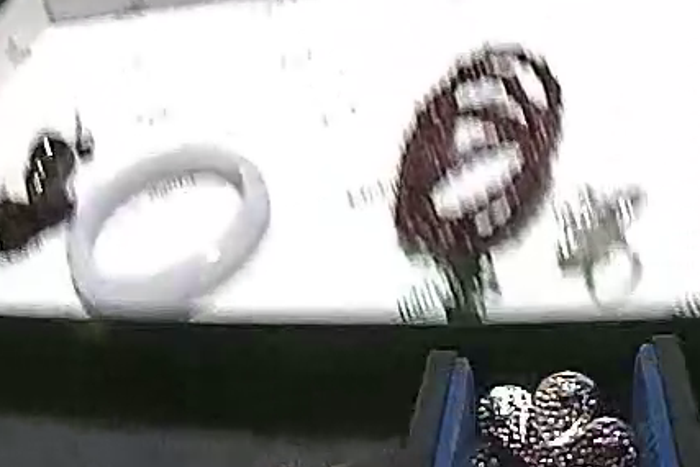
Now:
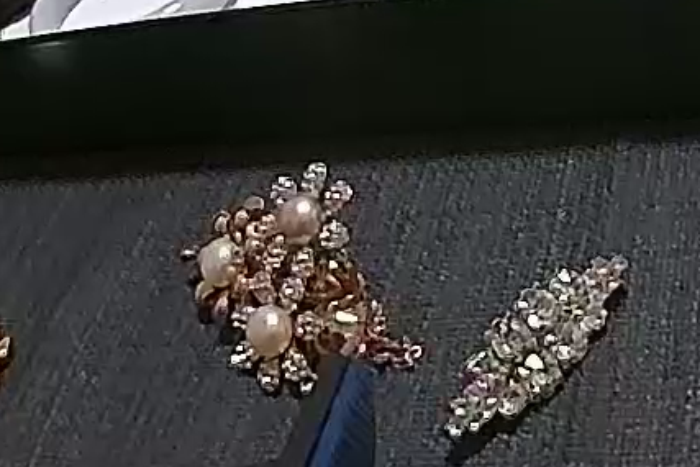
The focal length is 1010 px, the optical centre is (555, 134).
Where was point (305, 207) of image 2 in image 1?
out of view
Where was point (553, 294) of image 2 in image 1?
out of view
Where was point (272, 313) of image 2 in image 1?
out of view
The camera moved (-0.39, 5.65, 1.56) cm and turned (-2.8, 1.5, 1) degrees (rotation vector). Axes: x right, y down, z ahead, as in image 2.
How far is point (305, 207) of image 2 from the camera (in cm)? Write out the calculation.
In image 1: out of view, so can't triangulate
Estimated depth ≈ 17.8 cm
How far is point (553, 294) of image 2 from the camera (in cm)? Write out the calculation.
In image 1: out of view, so can't triangulate
Estimated depth ≈ 17.0 cm
